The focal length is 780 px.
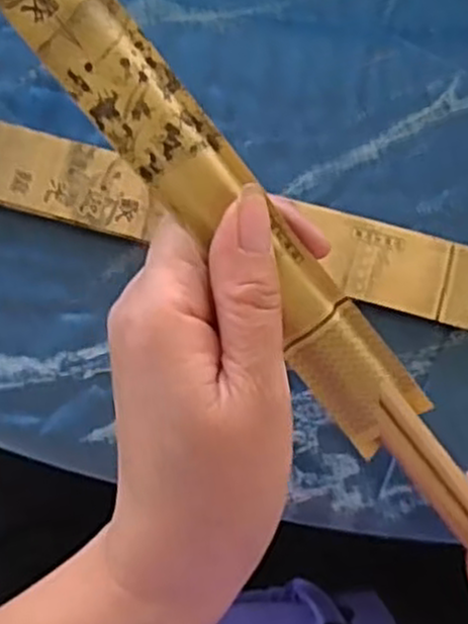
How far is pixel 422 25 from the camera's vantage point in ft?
1.080

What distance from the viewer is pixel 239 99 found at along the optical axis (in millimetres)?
322

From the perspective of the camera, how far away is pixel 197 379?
0.219 metres

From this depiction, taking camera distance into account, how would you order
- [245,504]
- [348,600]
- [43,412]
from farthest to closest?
[348,600]
[43,412]
[245,504]

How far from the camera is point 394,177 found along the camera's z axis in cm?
31.9

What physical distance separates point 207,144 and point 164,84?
2.2 cm

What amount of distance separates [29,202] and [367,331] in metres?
0.138

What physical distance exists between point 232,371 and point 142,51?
0.316 ft

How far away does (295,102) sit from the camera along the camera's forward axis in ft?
1.061

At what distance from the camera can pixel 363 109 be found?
323 millimetres

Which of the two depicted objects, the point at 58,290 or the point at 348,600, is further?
the point at 348,600

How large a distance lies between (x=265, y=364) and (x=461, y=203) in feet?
0.458

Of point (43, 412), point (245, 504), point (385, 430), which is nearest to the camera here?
point (245, 504)

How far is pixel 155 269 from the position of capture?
0.227 metres

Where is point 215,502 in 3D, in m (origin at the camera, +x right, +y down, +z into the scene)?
(-0.005, 0.052, 0.223)

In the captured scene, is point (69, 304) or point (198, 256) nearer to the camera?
point (198, 256)

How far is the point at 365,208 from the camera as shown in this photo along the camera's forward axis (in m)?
0.317

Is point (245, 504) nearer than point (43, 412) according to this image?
Yes

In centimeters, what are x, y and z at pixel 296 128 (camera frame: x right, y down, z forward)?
(2.6, -7.6, 32.2)

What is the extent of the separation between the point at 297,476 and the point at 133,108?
0.507 feet

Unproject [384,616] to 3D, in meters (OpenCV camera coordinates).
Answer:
(0.076, 0.154, 0.424)

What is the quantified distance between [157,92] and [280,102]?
11.2cm

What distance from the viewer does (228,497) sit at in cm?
22.4
